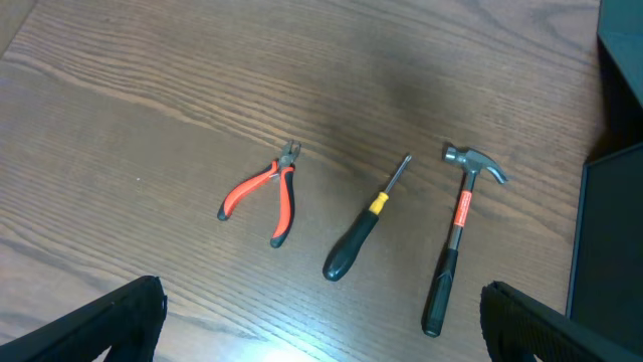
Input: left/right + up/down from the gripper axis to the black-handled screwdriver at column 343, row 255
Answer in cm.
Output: Right: 1.9 cm, then down: 13.0 cm
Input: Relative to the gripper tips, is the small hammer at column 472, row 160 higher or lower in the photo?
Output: Higher
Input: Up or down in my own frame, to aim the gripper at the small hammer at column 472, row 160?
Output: Down
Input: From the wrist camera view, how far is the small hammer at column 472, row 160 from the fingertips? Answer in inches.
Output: About 11.3 in
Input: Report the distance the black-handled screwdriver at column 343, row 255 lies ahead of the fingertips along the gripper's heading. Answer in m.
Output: About 0.179 m
